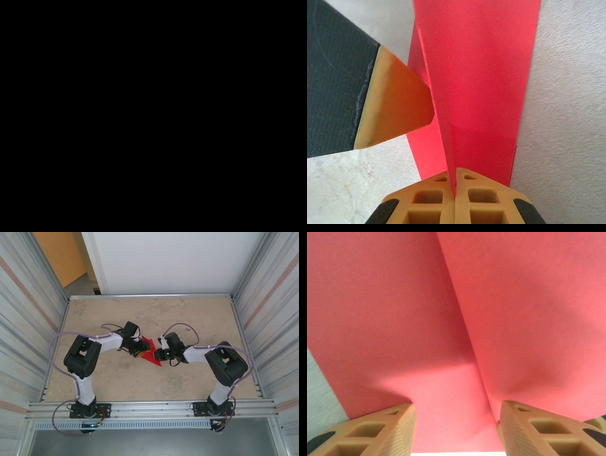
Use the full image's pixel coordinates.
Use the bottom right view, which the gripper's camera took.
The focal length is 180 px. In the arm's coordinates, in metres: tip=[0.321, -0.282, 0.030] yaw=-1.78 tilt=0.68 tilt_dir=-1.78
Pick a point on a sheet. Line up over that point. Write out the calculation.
Sheet: at (400, 302)
Where the gripper would land: (450, 403)
Error right in the picture ≈ -0.017 m
Error up in the picture ≈ 0.056 m
Picture right, in the arm's axes = (cos(yaw), sin(yaw)) = (cos(-1.78), sin(-1.78)) = (-0.208, -0.978)
Picture up, in the arm's axes = (-sin(yaw), cos(yaw)) = (0.978, -0.208)
Move = error right × picture right + error up × picture up = -0.017 × (-0.208, -0.978) + 0.056 × (0.978, -0.208) = (0.058, 0.005) m
Goal = tip + move = (0.321, -0.282) + (0.058, 0.005) = (0.379, -0.277) m
Length of the move = √(0.058² + 0.005²) = 0.058 m
Lined up already (within 0.02 m)? 0.058 ≥ 0.02, so no
